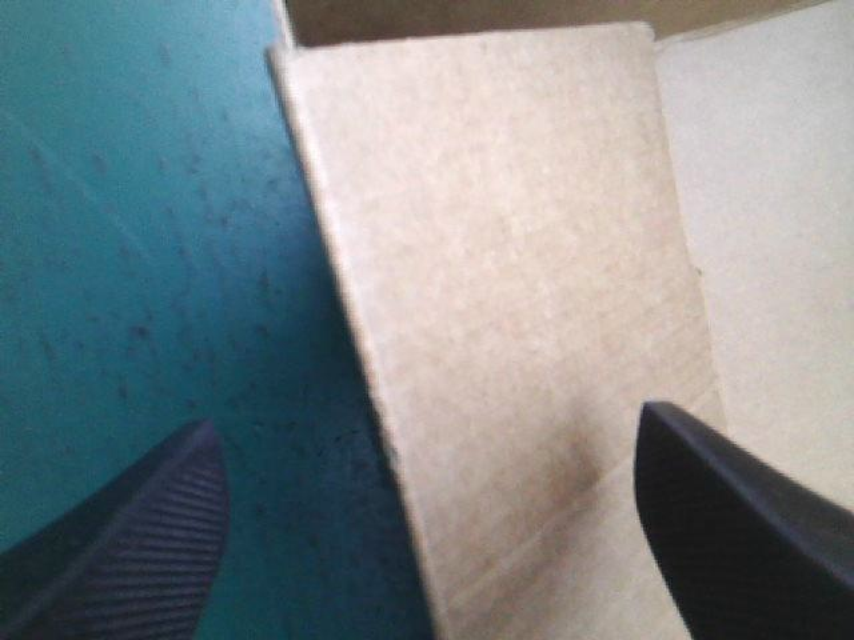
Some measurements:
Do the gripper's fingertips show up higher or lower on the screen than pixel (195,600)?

Higher.

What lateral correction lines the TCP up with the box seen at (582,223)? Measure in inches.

Right by 1.2 inches.

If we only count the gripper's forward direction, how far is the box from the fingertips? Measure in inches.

1.0 inches.

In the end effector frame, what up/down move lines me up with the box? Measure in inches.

Up by 1.5 inches.

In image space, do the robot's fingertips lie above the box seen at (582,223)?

No.

